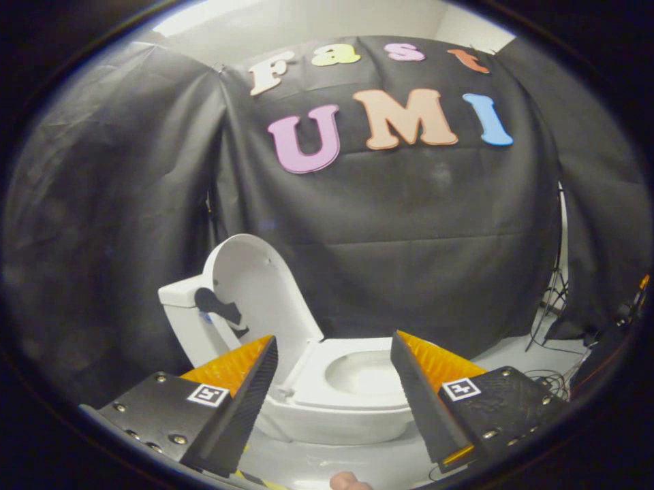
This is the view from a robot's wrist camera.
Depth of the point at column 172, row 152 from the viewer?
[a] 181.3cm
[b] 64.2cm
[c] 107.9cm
b
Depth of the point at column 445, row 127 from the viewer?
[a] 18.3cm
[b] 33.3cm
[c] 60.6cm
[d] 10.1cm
c
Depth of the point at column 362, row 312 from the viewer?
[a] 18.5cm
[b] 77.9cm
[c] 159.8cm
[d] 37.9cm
b
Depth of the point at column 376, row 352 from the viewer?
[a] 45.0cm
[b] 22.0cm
a
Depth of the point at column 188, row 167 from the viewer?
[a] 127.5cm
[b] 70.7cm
b
